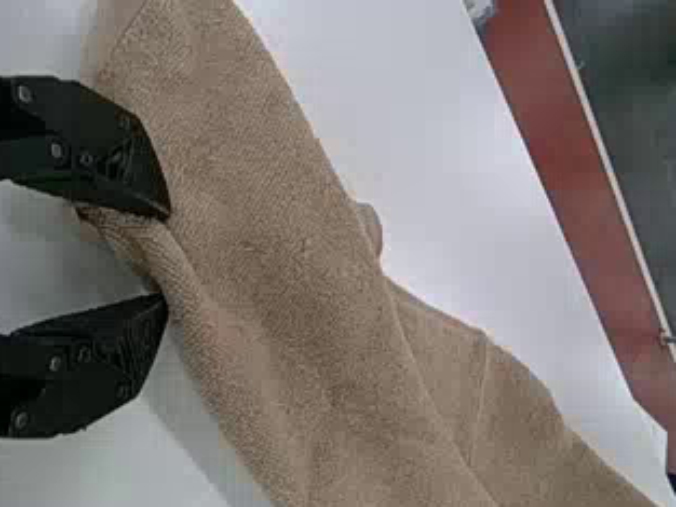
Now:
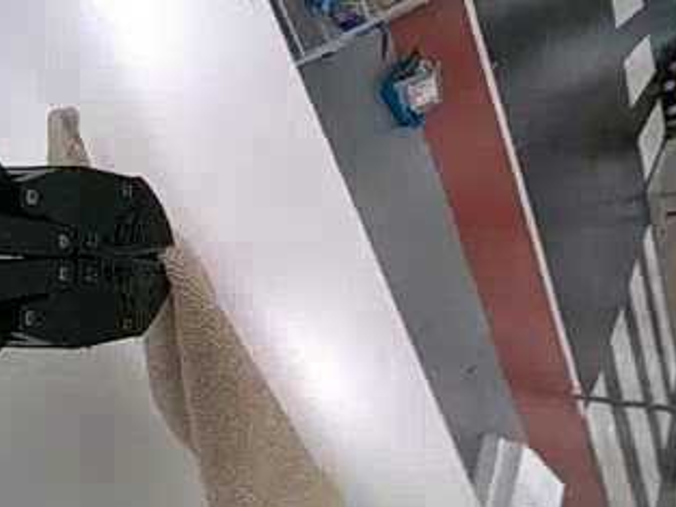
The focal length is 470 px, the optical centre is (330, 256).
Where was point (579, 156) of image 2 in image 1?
[648, 77]
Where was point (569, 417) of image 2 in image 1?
[663, 364]
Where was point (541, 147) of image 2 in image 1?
[606, 68]
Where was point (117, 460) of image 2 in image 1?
[182, 333]
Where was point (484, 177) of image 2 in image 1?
[549, 103]
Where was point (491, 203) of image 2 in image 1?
[558, 131]
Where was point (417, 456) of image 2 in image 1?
[580, 363]
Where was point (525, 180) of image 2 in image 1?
[593, 104]
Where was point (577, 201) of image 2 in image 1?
[650, 127]
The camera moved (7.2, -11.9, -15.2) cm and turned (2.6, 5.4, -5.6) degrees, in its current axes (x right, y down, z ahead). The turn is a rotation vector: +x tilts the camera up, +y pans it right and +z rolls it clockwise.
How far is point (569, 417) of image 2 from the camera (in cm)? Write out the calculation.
Match in image 1: (663, 364)
Lens distortion: small
Corrected for the turn = (663, 364) rotated by (-2.6, -5.4, 5.6) degrees = (592, 408)
Disparity in x = 592 - 569 = 23 px
Pixels from centre = 592 - 330 = 262 px
Depth = (focal length * move right - pixels from centre * move ahead) / disparity = (470 * 7.2 - 262 * (-15.2)) / 23 = (3384 - (-3982.4)) / 23 = 7366.4 / 23 = 320.3 cm
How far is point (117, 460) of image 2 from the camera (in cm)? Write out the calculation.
Match in image 1: (182, 333)
Lens distortion: small
Corrected for the turn = (182, 333) rotated by (-2.6, -5.4, 5.6) degrees = (122, 341)
Disparity in y = 341 - 460 = -119 px
Pixels from centre = 341 - 256 = 85 px
Depth = (focal length * move down - pixels from centre * move ahead) / disparity = (470 * (-11.9) - 85 * (-15.2)) / (-119) = (-5593 - (-1292)) / (-119) = -4301 / (-119) = 36.1 cm
